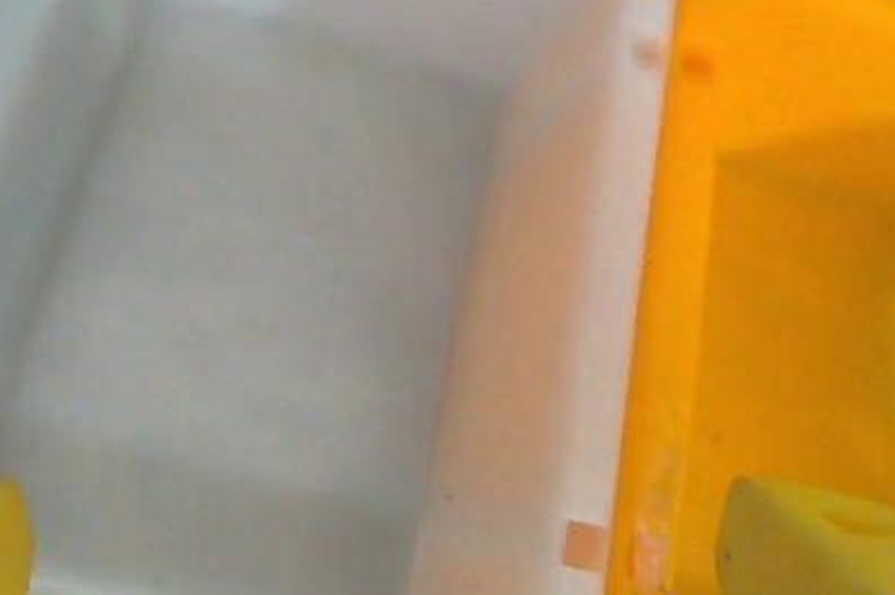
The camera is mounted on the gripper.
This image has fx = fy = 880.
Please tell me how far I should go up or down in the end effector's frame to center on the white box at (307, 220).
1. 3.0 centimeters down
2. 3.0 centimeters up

1

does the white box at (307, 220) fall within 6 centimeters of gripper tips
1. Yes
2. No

2

